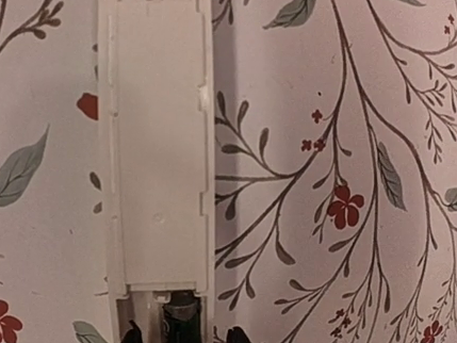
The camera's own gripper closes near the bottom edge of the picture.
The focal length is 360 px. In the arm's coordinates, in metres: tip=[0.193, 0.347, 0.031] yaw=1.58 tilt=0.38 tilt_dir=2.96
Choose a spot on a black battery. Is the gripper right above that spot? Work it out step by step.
Black battery: pixel (181, 312)
Going straight down, the gripper lands at: (183, 339)
Gap right in the image ≈ 0.000 m
Gap up in the image ≈ 0.009 m
Image right, in the arm's axes = (cos(yaw), sin(yaw)) = (cos(1.58), sin(1.58)) = (-0.009, 1.000)
Image up, in the arm's axes = (-sin(yaw), cos(yaw)) = (-1.000, -0.009)
Move = gap right × image right + gap up × image up = 0.000 × (-0.009, 1.000) + 0.009 × (-1.000, -0.009) = (-0.009, 0.000) m
New position = tip + move = (0.193, 0.347) + (-0.009, 0.000) = (0.184, 0.347) m
Length of the move = √((-0.009)² + 0.000²) = 0.009 m
Lined up (within 0.02 m)? 0.009 < 0.02, so yes
